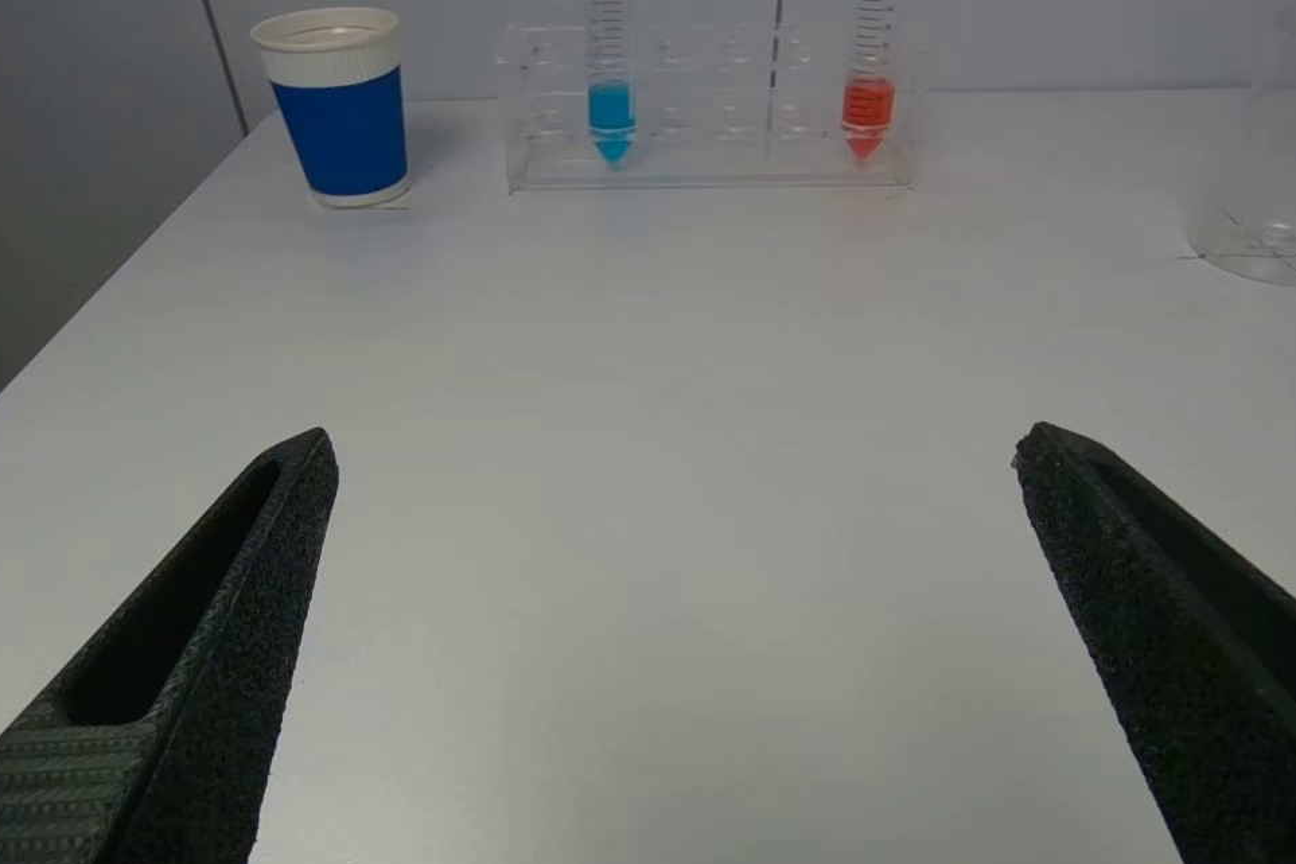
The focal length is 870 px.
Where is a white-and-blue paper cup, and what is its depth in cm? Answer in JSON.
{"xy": [331, 49], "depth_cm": 44.2}
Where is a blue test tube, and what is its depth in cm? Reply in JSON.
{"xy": [618, 123], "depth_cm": 50.2}
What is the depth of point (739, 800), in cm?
22.4
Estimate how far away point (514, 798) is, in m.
0.227
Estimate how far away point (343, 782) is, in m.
0.232
